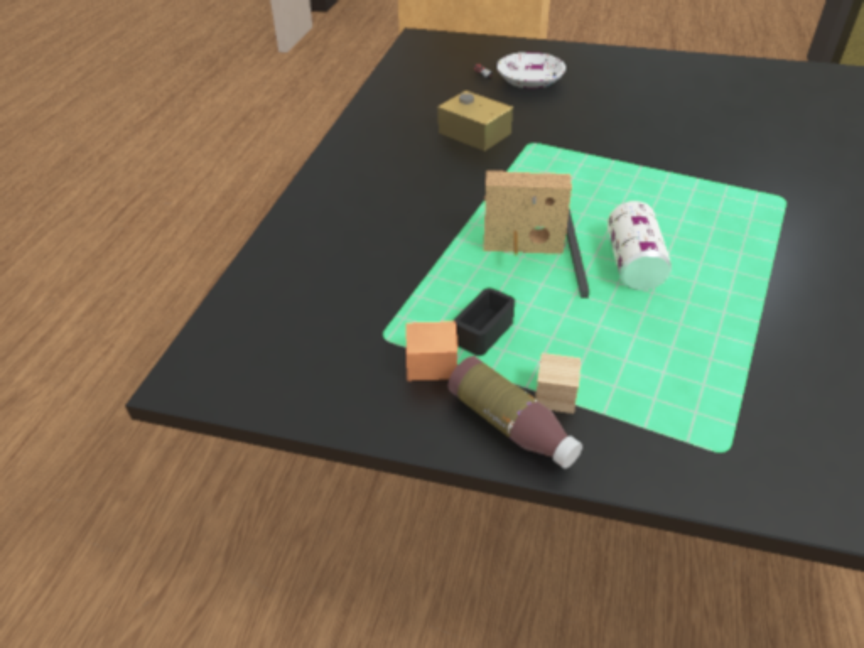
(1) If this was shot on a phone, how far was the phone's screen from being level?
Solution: About 47 degrees.
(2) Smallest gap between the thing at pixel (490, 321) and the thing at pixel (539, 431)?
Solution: About 4 centimeters.
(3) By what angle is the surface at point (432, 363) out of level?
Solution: About 90 degrees.
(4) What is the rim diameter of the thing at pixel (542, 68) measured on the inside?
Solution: About 13 centimeters.
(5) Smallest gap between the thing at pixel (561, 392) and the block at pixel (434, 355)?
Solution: About 9 centimeters.
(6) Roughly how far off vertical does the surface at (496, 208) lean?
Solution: About 0 degrees.
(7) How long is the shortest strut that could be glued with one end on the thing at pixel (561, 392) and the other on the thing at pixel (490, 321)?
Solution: About 7 centimeters.
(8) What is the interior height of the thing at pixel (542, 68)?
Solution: About 2 centimeters.
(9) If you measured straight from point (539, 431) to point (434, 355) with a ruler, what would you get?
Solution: About 15 centimeters.
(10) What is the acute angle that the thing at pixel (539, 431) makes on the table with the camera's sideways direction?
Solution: About 47 degrees.
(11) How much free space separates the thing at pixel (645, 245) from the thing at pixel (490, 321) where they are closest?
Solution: About 15 centimeters.
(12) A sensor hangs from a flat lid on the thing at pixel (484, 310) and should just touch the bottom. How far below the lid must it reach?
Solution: About 3 centimeters.
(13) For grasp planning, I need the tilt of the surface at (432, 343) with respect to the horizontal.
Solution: About 2 degrees.
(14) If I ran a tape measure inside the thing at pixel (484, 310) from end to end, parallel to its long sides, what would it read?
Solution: About 7 centimeters.
